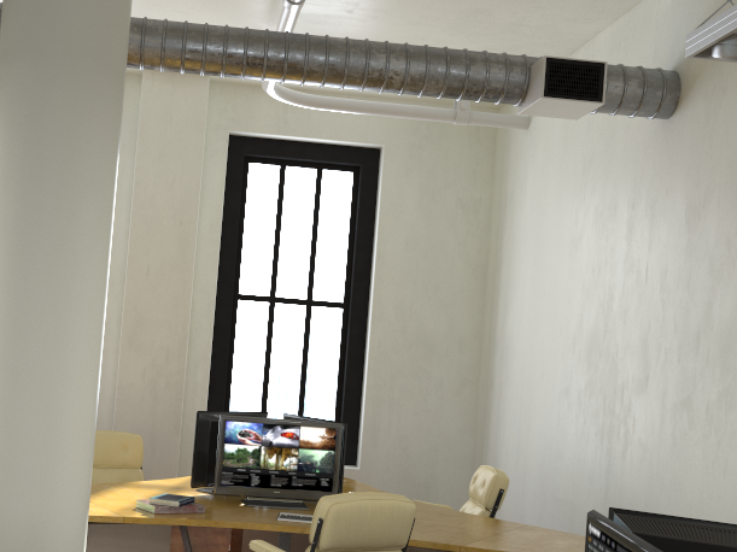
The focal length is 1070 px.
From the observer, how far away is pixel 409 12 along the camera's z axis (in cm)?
848

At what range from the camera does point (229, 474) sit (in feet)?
21.9

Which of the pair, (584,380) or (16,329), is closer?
(16,329)

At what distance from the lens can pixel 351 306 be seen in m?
11.1

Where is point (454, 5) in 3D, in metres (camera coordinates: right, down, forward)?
(0.63, -2.03, 8.27)

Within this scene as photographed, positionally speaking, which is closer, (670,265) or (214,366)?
(670,265)

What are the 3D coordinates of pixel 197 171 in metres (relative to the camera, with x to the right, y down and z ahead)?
(-1.70, -1.03, 10.52)

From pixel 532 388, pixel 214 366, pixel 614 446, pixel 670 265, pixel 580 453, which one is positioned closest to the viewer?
pixel 670 265

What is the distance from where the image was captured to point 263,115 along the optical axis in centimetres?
1092

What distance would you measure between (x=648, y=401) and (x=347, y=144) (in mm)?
4929

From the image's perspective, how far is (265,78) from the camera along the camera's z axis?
6.90 m

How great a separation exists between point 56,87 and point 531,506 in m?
6.36

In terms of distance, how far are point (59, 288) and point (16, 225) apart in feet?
0.97

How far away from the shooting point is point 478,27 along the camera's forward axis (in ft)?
28.7

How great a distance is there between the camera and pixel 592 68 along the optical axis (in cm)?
689

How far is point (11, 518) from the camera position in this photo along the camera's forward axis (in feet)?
12.8

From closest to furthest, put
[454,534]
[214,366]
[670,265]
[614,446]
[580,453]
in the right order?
[454,534] < [670,265] < [614,446] < [580,453] < [214,366]

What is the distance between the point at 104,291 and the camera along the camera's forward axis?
423 cm

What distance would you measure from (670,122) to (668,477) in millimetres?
2320

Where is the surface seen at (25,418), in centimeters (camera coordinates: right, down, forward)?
(-131, 54, 395)

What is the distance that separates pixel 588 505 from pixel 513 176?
372cm

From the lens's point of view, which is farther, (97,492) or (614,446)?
(614,446)

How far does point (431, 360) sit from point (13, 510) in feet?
24.3
